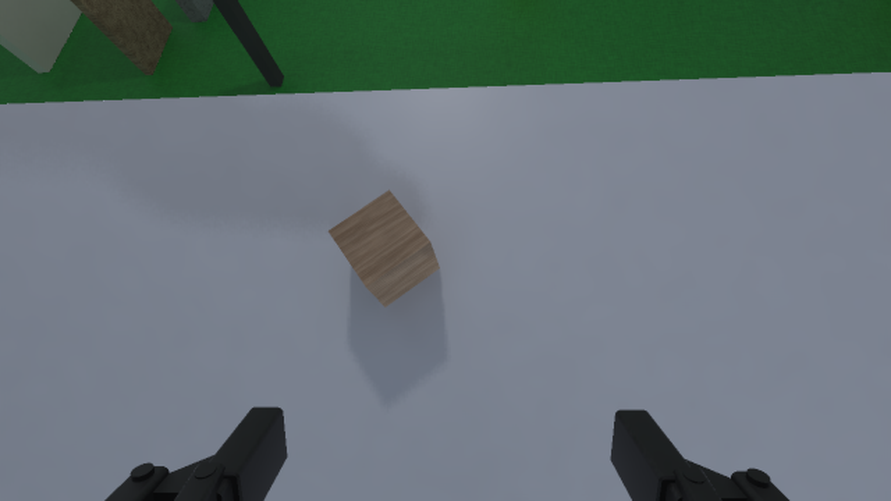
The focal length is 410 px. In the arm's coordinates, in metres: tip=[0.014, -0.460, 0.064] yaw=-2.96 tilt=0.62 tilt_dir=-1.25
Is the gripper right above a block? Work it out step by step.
Block: at (386, 248)
Spot straight below the gripper: (471, 427)
Gap right in the picture: about -0.048 m
Gap up in the picture: about 0.102 m
Picture right, in the arm's axes = (cos(yaw), sin(yaw)) = (cos(-2.96), sin(-2.96)) = (-0.984, -0.181)
Picture up, in the arm's axes = (-sin(yaw), cos(yaw)) = (0.181, -0.984)
Move = gap right * picture right + gap up * picture up = -0.048 * (-0.984, -0.181) + 0.102 * (0.181, -0.984) = (0.066, -0.092) m
Goal = tip + move = (0.014, -0.460) + (0.066, -0.092) = (0.080, -0.552) m
Distance to move = sqrt(0.066^2 + (-0.092)^2) = 0.113 m
Lined up (within 0.02 m)? 0.113 >= 0.02, so no
